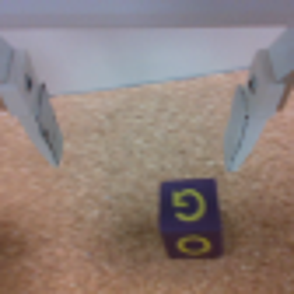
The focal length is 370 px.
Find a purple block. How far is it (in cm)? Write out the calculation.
Location: (190, 225)
Opposite edges: (192, 180), (192, 257)
Span in the image = 257 - 180 = 77 px
Actual span ≈ 4.5 cm
Distance from the camera = focal length × actual span / span in the image = 370 × 4.5 / 77 = 21.6 cm
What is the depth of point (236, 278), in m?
0.215
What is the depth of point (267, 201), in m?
0.245
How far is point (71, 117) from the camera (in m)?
0.327
